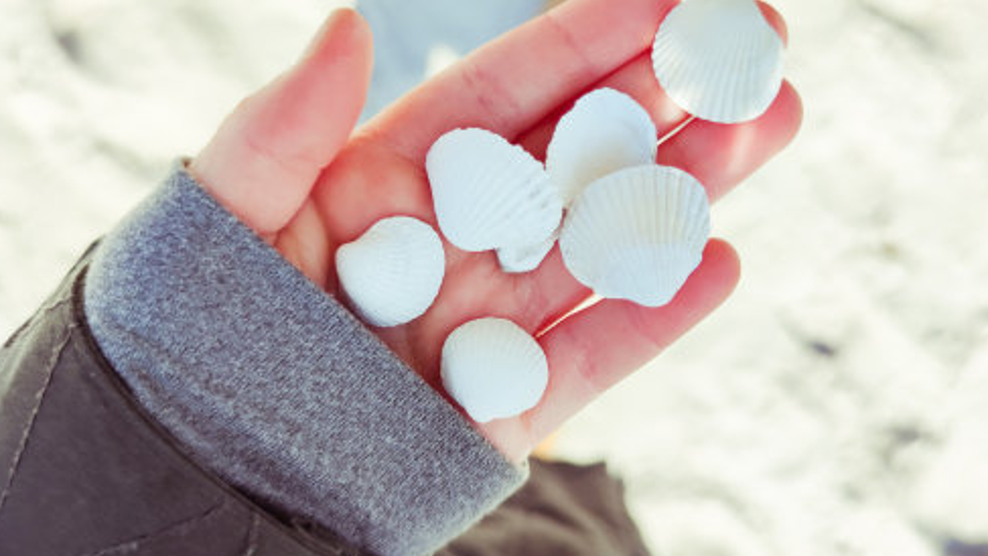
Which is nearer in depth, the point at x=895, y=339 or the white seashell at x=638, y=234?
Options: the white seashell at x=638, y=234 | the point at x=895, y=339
the white seashell at x=638, y=234
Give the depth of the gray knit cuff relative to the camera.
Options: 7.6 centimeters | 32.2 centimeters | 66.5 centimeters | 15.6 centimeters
32.2 centimeters
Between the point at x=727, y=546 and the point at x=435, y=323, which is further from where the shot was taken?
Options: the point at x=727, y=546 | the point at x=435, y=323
the point at x=727, y=546
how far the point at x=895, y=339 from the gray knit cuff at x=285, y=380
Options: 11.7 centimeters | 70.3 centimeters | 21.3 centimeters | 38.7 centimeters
21.3 centimeters
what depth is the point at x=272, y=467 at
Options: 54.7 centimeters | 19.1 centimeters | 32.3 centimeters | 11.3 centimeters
32.3 centimeters
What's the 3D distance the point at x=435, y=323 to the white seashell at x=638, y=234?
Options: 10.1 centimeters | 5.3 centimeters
5.3 centimeters
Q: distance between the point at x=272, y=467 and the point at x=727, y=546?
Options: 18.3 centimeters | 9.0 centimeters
18.3 centimeters
